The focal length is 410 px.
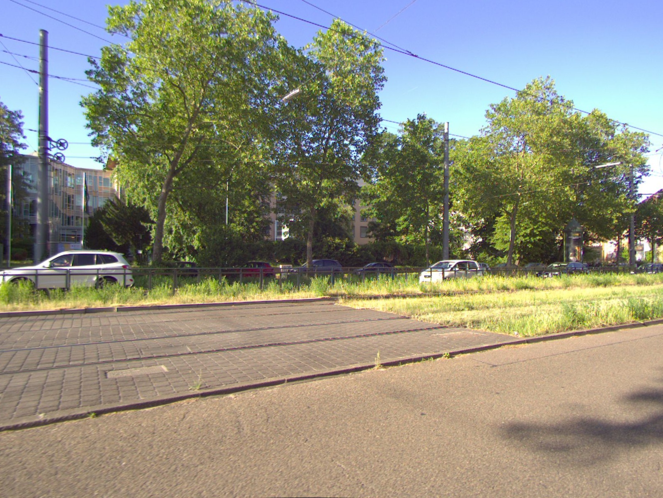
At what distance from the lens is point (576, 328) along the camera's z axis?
8277mm

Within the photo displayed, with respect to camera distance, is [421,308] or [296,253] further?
[296,253]

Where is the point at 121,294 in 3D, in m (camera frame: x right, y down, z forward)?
(-5.75, 1.19, 10.86)

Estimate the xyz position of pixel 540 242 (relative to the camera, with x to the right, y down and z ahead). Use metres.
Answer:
(30.22, -0.96, 60.95)

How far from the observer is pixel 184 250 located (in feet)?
135

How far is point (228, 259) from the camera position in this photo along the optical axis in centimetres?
2104

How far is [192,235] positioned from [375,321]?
33.8 metres

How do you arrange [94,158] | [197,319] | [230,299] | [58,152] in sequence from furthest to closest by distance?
[94,158]
[58,152]
[230,299]
[197,319]

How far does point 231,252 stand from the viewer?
838 inches

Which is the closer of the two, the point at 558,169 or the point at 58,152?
the point at 58,152

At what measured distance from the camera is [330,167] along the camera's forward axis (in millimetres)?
28299

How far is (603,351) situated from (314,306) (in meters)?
6.40

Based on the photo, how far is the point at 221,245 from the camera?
70.9 feet

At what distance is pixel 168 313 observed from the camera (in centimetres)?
908

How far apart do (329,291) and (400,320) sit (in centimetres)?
518

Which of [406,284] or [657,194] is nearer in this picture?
[406,284]

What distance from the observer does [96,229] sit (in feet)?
187

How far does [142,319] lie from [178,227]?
104ft

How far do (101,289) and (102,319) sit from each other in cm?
281

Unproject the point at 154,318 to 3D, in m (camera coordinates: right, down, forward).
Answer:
(-3.60, 1.36, 8.09)

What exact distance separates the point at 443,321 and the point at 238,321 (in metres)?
4.24

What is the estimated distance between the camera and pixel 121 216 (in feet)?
156

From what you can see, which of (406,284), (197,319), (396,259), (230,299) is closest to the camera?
(197,319)
